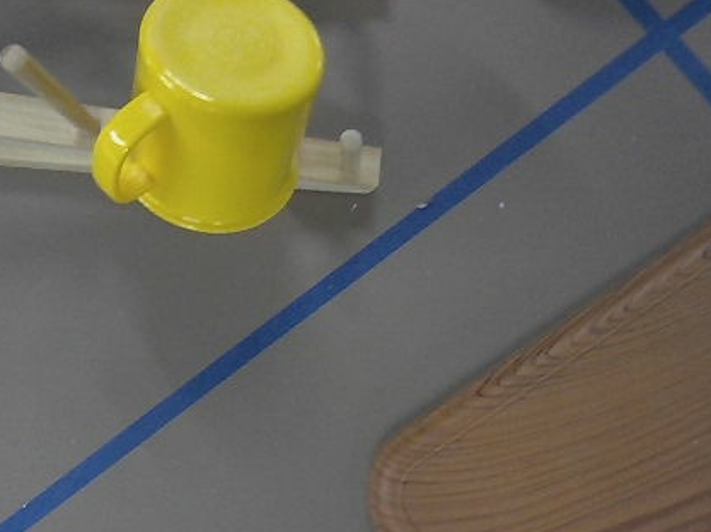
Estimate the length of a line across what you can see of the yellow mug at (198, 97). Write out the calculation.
Real size ~ 6.4 cm
Edges: (136, 74), (302, 137)
Size in pixels = sqrt((302 - 136)**2 + (137 - 74)**2) = 178 px
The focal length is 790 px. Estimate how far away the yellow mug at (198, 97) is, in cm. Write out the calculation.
Depth = focal length * real size / size in pixels = 790 * 6.4 / 178 = 28.4 cm
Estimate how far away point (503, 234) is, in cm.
36.5
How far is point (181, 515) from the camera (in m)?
0.371
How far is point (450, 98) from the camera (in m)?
0.371
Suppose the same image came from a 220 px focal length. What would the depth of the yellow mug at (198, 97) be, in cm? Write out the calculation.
Depth = focal length * real size / size in pixels = 220 * 6.4 / 178 = 7.9 cm
